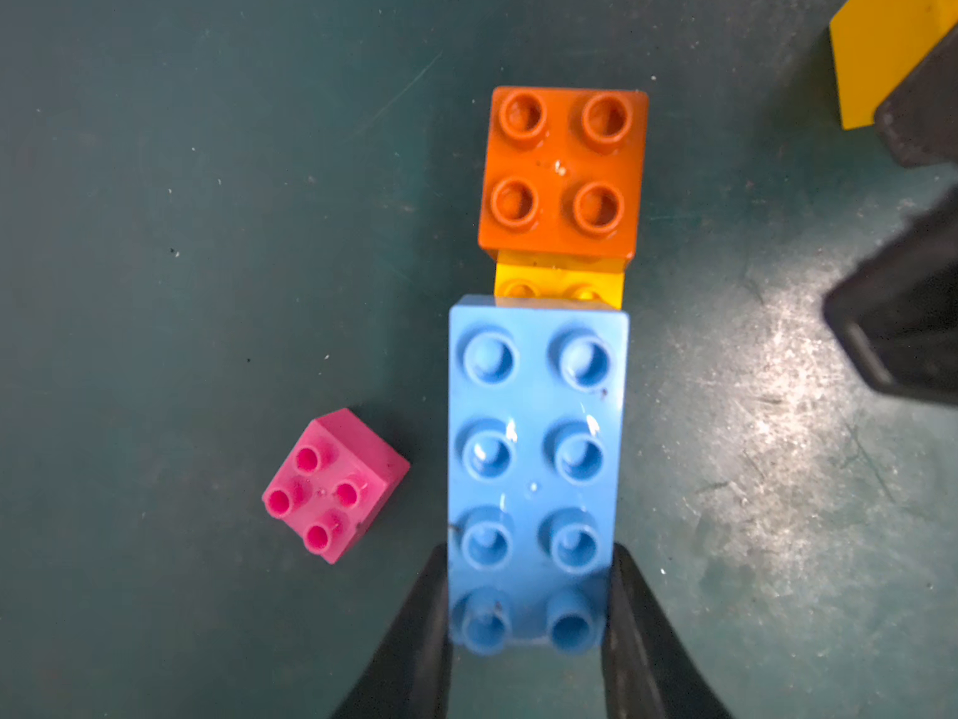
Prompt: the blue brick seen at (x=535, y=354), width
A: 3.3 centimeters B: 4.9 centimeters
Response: A

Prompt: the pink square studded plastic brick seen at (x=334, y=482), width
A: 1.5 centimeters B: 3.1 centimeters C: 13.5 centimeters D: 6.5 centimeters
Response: B

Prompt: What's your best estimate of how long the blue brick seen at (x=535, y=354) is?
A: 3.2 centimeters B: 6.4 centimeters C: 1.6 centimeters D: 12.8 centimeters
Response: B

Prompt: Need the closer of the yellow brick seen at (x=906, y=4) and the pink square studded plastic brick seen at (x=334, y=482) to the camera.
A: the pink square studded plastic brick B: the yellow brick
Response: B

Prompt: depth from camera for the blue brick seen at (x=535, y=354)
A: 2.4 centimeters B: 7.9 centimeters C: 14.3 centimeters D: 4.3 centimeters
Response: B

